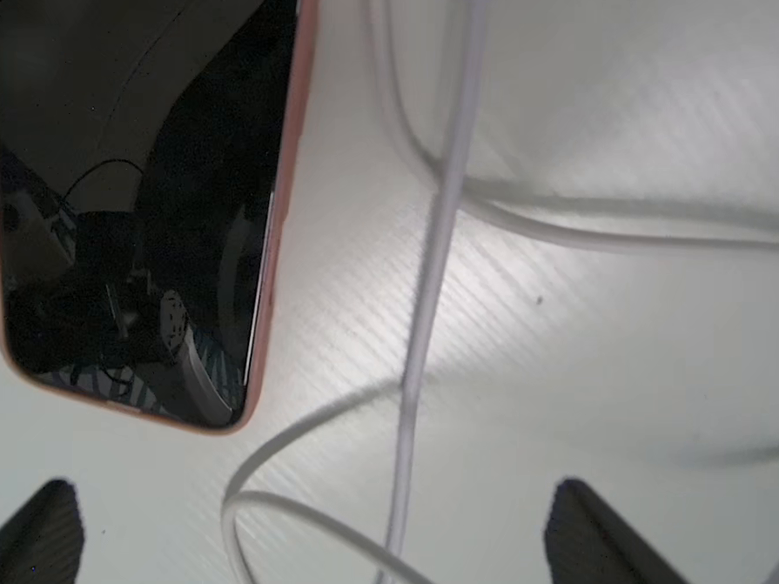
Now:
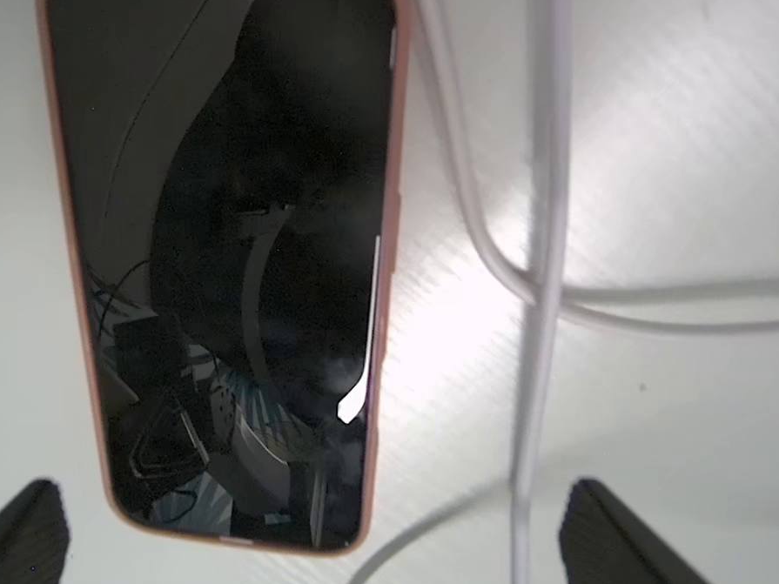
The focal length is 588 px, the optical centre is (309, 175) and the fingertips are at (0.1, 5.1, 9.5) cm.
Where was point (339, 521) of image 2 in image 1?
[226, 400]
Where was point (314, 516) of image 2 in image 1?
[203, 394]
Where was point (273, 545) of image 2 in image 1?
[160, 416]
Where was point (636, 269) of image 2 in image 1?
[543, 171]
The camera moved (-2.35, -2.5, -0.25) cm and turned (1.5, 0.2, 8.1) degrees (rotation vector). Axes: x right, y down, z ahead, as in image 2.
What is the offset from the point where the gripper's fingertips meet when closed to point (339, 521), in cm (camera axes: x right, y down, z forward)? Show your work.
Match in image 1: (226, 400)
Lens distortion: small, but non-square pixels can throw off triangulation
Depth by eye ≈ 16.3 cm
Right of the camera ≈ 0.8 cm
Down from the camera ≈ 9.0 cm
Offset = (right, down, depth) - fingertips = (0.8, 9.0, 16.3) - (0.1, 5.1, 9.5) = (0.7, 3.9, 6.8) cm
Between the fingers? no
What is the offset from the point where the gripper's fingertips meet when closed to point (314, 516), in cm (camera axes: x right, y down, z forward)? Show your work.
Match in image 1: (203, 394)
Lens distortion: small, but non-square pixels can throw off triangulation
Depth by eye ≈ 16.3 cm
Right of the camera ≈ 0.1 cm
Down from the camera ≈ 8.8 cm
Offset = (right, down, depth) - fingertips = (0.1, 8.8, 16.3) - (0.1, 5.1, 9.5) = (0.0, 3.7, 6.8) cm
Between the fingers? no
